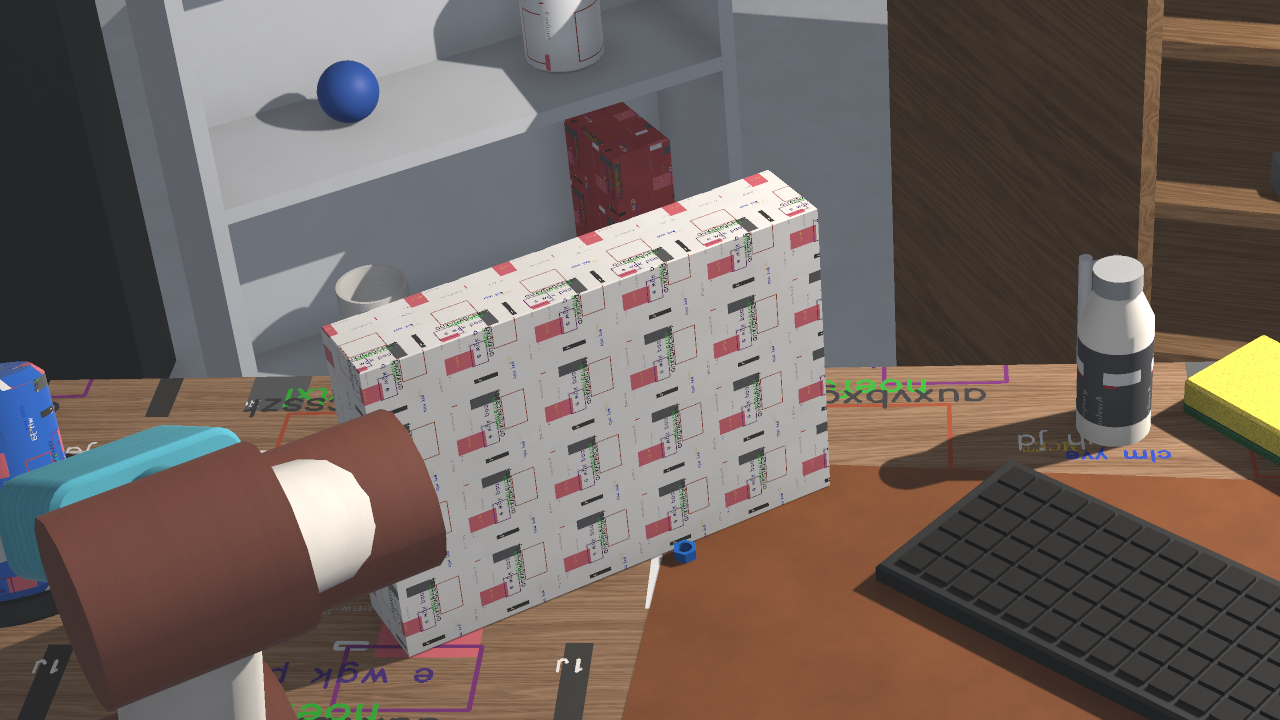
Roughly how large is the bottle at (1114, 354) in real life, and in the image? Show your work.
Actual size ≈ 12.2 cm
Edge pixels: (1112, 446), (1118, 256)
Apparent size = √((1118 − 1112)² + (446 − 256)²) = 190 px
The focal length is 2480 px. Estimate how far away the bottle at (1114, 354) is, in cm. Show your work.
Distance from the camera = focal length × actual size ÷ apparent size = 2480 × 12.2 ÷ 190 = 159.2 cm
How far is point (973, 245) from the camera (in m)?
2.27
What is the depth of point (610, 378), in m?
1.39
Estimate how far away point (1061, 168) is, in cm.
206.0
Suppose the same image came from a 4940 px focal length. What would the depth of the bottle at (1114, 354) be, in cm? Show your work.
Distance from the camera = focal length × actual size ÷ apparent size = 4940 × 12.2 ÷ 190 = 317.2 cm
